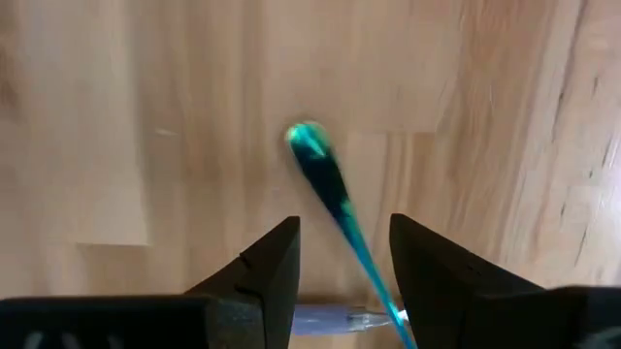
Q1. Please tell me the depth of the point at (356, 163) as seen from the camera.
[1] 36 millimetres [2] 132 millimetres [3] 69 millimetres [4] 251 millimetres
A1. [2] 132 millimetres

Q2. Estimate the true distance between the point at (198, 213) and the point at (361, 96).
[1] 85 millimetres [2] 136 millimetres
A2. [1] 85 millimetres

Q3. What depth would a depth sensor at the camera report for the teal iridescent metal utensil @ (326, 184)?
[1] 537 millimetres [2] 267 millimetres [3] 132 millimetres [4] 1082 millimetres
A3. [3] 132 millimetres

